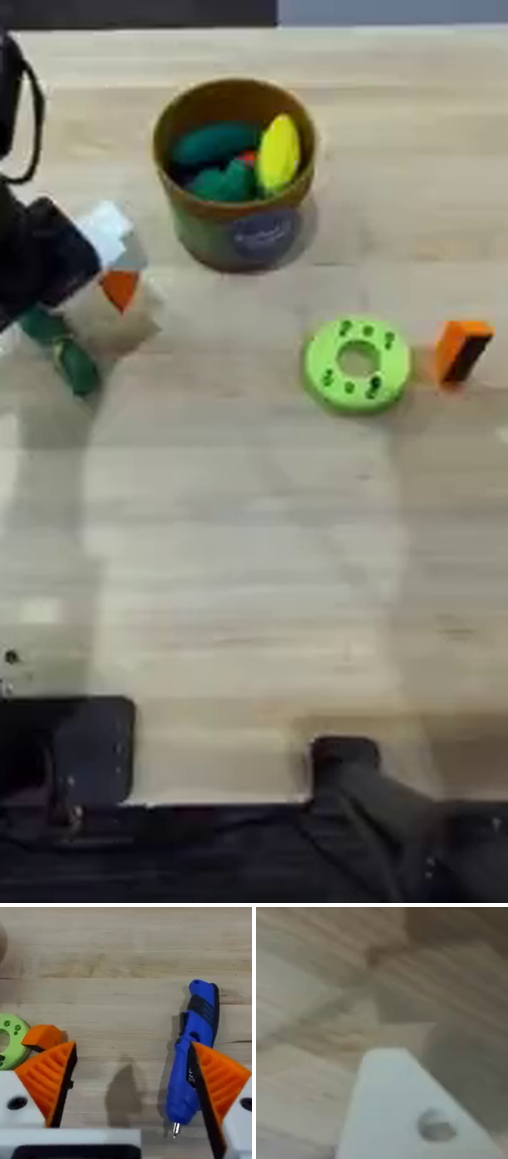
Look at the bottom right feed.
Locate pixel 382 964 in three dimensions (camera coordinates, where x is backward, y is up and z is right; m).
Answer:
(-0.192, 0.023, 0.000)

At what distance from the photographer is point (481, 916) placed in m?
0.18

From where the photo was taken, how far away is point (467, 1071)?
8.55 inches

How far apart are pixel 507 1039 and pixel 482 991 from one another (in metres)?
0.02

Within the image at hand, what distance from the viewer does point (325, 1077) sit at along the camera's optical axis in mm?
222

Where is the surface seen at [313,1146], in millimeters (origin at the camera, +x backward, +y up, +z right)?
(-243, -46, -27)

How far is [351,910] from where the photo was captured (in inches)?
7.12

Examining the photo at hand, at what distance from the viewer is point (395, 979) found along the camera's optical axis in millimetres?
195

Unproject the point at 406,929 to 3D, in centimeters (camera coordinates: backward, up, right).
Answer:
(-18.3, 3.4, 0.8)

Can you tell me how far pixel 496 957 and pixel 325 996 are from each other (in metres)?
0.06

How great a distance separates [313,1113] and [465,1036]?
0.07 meters

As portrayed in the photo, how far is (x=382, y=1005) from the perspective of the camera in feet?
0.66

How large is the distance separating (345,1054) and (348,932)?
0.164 feet

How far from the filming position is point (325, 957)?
19.2 centimetres

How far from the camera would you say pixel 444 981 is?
19.4cm

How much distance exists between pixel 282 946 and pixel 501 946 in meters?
0.07

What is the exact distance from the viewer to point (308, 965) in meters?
0.19
